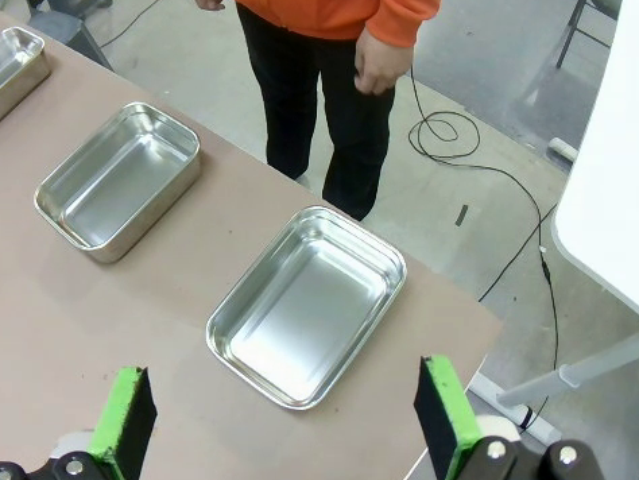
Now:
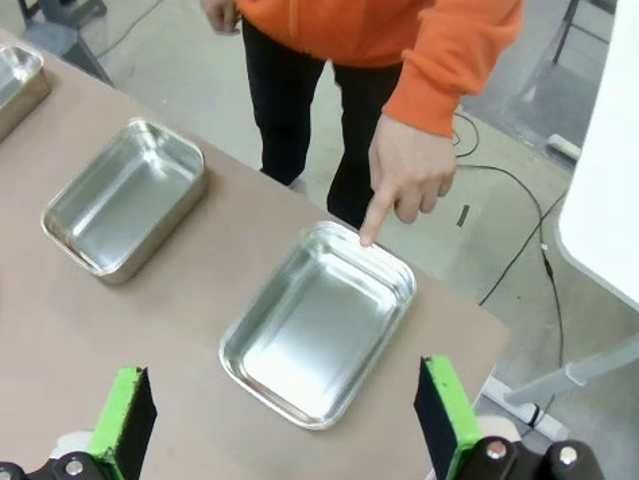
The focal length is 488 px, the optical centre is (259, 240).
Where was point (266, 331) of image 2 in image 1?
[254, 313]
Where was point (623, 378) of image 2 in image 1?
[618, 383]
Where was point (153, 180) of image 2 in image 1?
[147, 162]
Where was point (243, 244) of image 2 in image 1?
[234, 227]
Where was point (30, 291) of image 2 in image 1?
[21, 269]
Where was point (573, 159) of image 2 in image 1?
[571, 161]
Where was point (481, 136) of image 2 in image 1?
[483, 137]
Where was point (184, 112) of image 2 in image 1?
[185, 104]
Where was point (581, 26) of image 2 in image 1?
[585, 31]
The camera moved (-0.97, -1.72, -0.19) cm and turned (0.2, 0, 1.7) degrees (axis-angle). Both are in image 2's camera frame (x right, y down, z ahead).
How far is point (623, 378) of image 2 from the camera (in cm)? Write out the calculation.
Match in image 1: (618, 383)
Lens distortion: too large to triangulate
Depth ≈ 120.8 cm
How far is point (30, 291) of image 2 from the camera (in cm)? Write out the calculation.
Match in image 1: (21, 269)
Lens distortion: too large to triangulate
Depth ≈ 54.7 cm
